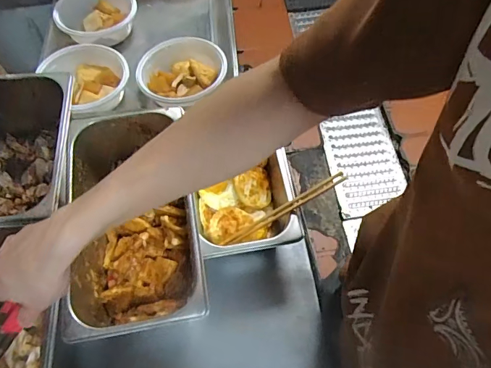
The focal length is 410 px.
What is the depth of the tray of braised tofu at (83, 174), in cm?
59.4
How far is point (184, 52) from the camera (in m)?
0.754
